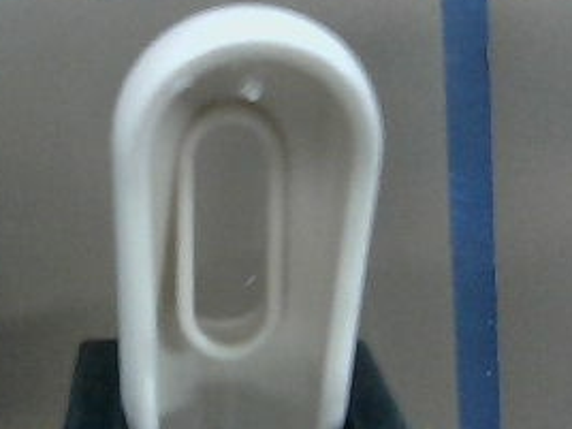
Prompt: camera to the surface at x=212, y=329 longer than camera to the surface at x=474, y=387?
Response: no

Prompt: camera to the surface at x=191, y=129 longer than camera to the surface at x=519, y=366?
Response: no

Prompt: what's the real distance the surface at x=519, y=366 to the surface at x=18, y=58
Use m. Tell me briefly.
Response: 0.130 m

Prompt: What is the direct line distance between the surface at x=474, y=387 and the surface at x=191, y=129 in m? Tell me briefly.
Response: That's roughly 0.121 m.

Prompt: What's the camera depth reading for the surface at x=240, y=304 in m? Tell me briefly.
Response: About 0.216 m.

